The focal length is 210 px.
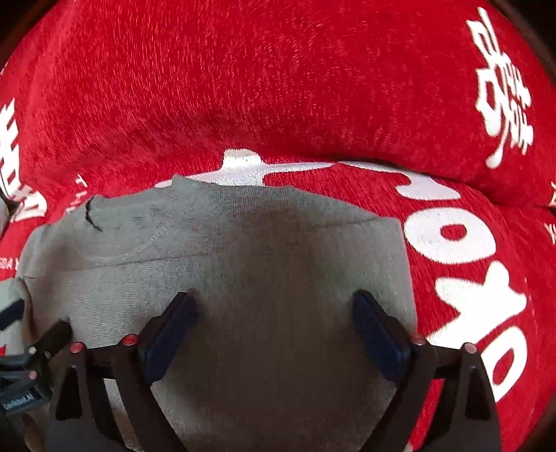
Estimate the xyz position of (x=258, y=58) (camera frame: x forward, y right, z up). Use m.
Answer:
(0.104, -0.009, 0.118)

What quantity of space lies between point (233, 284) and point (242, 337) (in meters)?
0.030

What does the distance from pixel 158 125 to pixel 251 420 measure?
0.717ft

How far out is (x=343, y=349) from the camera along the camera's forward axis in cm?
9.4

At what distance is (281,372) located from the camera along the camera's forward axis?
0.091 m

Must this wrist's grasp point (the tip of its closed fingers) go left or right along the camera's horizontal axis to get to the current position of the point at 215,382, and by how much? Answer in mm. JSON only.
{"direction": "left", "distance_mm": 31}

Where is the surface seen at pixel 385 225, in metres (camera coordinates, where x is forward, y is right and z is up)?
(0.125, 0.073, 0.007)

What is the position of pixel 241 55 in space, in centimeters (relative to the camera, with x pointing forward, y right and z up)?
(10.3, -2.1, 12.0)

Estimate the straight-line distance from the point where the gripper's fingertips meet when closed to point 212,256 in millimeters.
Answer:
46

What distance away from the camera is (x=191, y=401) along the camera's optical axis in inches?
3.25

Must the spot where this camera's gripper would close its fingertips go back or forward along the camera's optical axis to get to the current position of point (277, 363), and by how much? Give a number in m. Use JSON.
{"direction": "back", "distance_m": 0.036}

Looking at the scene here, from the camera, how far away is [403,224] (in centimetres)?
15.3

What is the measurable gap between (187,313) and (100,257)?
4.56 inches

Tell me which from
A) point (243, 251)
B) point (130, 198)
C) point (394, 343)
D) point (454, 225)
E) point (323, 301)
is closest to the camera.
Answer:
point (394, 343)

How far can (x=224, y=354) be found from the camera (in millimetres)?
97

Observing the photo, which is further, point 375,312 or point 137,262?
point 137,262

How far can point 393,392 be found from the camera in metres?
0.076

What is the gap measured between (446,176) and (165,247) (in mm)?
291

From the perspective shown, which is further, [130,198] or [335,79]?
[130,198]

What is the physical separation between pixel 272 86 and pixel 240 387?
0.594 feet

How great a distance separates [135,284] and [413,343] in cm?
16.2

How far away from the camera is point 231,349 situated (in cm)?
9.8

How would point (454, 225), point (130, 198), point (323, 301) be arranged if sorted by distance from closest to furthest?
point (323, 301), point (454, 225), point (130, 198)

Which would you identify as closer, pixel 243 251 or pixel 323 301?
pixel 323 301

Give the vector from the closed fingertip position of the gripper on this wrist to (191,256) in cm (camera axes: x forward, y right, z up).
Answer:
(0.4, -5.4, 2.4)

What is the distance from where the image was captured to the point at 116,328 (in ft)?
0.345

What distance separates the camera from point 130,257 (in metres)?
0.138
